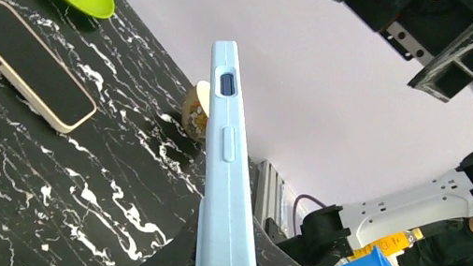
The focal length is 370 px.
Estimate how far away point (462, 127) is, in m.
0.83
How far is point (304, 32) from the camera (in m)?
0.75
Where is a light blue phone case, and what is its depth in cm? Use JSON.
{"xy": [225, 255], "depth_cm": 8.0}
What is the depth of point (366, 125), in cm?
84.9
